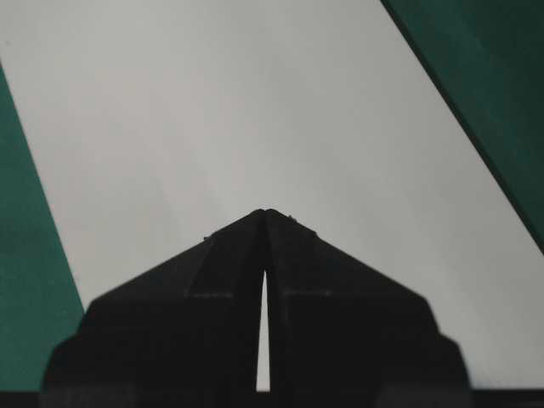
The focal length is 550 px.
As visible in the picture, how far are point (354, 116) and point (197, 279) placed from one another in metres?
0.238

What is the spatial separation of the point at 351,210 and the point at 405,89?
0.261 ft

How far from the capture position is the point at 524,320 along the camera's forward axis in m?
0.271

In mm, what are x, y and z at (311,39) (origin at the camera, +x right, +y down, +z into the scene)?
(26, -104, 333)

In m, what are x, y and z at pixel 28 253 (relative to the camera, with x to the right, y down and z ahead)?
(-0.133, 0.023, 0.307)

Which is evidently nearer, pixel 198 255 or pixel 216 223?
pixel 198 255

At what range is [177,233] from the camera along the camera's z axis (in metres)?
0.301

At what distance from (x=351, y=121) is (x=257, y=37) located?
0.264ft

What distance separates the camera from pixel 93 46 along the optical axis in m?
0.346

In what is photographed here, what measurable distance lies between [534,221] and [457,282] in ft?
0.185

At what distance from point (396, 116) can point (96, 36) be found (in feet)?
0.633

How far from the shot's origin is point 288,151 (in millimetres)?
311

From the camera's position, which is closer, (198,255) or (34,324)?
(198,255)

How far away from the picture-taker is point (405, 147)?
0.305 meters

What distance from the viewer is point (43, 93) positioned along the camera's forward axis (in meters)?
0.338

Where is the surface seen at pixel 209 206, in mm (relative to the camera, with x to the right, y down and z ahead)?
(-33, -3, 305)

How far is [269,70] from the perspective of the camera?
0.329 m

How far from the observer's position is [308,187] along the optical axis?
0.303 metres

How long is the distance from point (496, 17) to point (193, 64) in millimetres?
184

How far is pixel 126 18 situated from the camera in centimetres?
35.1
